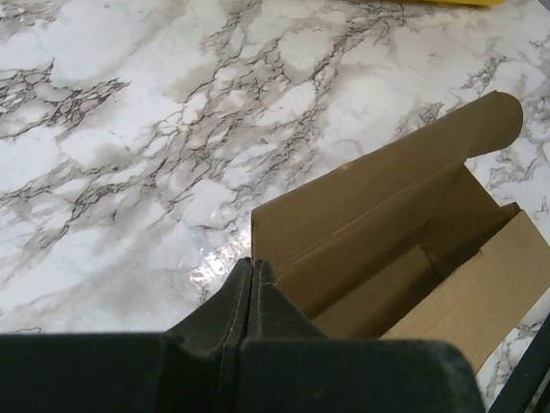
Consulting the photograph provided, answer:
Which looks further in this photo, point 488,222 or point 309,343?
point 488,222

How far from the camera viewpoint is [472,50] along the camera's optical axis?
0.450m

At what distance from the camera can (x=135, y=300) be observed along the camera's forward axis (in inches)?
9.60

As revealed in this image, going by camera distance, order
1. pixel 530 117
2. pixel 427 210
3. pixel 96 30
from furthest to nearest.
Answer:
pixel 530 117 > pixel 96 30 > pixel 427 210

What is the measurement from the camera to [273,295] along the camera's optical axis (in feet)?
0.341

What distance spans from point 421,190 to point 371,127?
0.467 ft

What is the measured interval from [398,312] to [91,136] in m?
0.264

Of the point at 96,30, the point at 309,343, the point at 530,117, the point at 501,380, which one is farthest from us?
the point at 530,117

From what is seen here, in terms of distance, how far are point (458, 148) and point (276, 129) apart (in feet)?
0.497

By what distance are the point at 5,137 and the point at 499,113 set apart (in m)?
0.322

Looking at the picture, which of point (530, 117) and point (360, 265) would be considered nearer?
point (360, 265)

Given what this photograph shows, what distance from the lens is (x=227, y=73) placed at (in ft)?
1.105

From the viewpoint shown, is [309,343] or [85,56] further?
[85,56]

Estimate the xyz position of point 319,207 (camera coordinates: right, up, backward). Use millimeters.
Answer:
(21, -1, -177)

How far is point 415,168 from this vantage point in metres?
0.212

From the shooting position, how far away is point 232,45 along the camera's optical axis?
351 mm

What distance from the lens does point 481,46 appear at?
1.504 ft

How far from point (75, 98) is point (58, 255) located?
0.406 feet

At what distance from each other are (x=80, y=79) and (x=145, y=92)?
4.9 cm

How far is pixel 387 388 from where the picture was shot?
0.100 ft

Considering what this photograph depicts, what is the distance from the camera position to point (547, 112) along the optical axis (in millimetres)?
445

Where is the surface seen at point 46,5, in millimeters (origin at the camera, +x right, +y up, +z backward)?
(-188, 165, -313)

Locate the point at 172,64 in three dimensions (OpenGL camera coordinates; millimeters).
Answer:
(-87, 121, -325)
